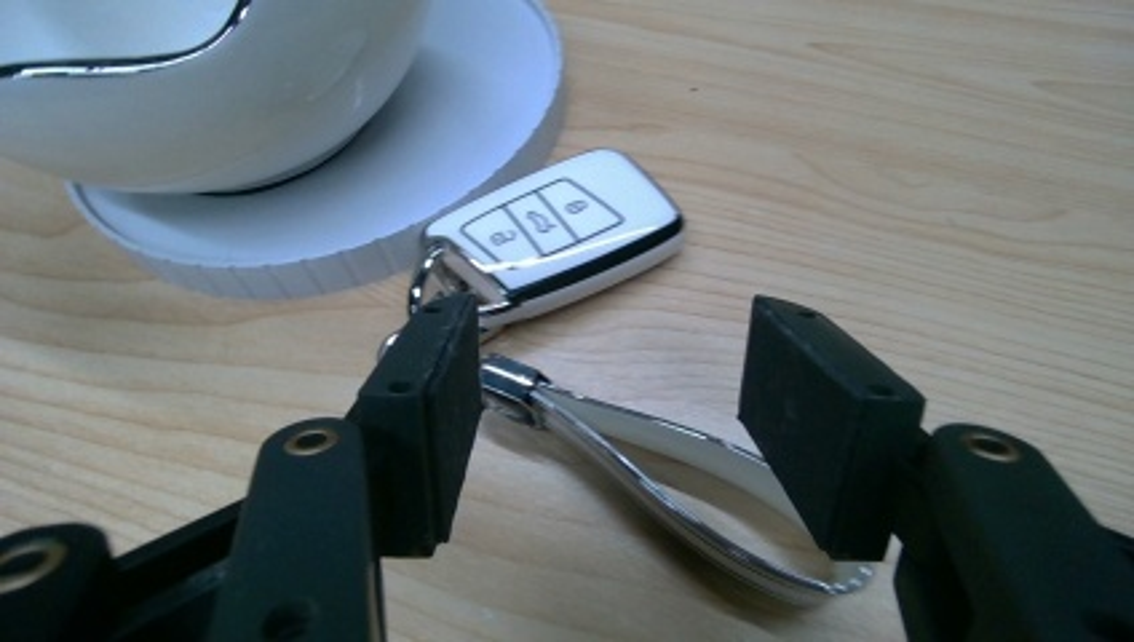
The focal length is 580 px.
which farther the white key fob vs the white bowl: The white key fob.
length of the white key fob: 0.075 metres.
